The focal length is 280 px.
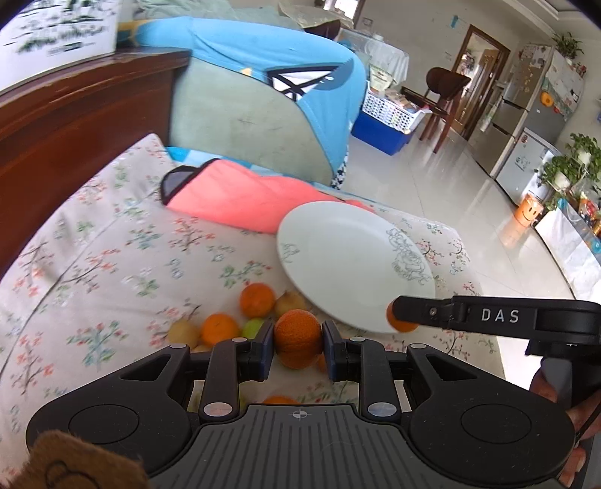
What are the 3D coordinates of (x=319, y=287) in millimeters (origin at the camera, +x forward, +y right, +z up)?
(280, 19, -28)

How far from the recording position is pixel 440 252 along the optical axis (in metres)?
0.421

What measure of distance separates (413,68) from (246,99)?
449.4cm

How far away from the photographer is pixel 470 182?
2.001 m

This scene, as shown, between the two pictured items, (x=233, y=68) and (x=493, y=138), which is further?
(x=493, y=138)

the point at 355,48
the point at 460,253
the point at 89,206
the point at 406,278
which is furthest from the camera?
the point at 355,48

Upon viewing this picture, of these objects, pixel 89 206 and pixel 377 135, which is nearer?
pixel 89 206

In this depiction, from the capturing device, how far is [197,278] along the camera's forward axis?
258 millimetres

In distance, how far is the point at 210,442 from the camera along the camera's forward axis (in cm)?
4.9

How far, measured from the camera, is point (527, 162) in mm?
1901

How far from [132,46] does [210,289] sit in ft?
1.583

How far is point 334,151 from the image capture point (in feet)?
1.451

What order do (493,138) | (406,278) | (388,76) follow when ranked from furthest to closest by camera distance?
(493,138), (388,76), (406,278)

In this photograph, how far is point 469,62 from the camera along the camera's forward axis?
3.327m

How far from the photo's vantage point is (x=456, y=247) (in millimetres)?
446

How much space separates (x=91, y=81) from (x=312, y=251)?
32.3 centimetres

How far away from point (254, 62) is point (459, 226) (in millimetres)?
1319

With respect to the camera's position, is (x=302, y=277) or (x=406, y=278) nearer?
(x=302, y=277)

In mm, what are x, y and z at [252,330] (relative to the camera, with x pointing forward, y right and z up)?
(214, -38, -55)

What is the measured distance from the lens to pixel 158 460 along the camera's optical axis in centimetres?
4.1

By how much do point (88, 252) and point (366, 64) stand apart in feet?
6.379

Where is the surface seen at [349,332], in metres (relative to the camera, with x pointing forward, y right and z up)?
(0.260, 0.047, -0.069)

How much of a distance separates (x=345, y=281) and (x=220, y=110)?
1.154 feet
